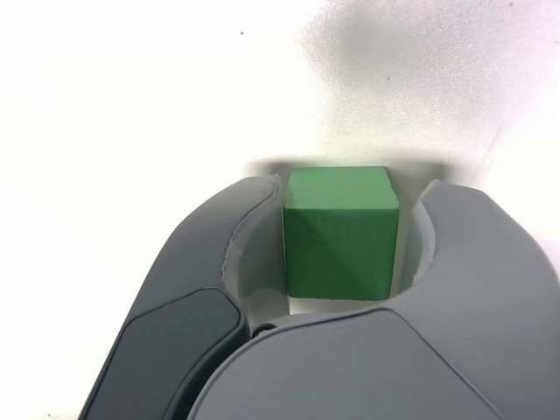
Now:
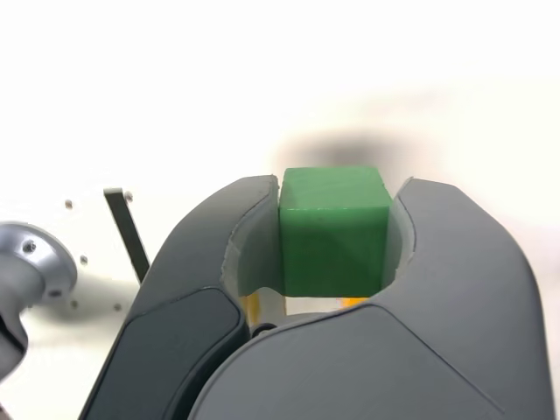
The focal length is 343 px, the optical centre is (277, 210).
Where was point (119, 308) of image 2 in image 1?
out of view
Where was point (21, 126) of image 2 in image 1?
out of view
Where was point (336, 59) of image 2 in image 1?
out of view
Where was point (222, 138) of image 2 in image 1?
out of view
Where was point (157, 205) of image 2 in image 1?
out of view
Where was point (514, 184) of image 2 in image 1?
out of view
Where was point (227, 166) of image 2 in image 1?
out of view
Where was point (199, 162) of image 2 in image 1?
out of view
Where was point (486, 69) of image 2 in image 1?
out of view
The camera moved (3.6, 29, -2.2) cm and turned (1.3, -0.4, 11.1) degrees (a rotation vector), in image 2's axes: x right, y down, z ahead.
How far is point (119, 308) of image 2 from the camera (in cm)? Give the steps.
Same point in image 1: out of view, so can't triangulate
Depth by eye ~ 39.9 cm
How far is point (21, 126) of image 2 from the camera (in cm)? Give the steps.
Same point in image 1: out of view, so can't triangulate
Depth by eye ~ 30.5 cm
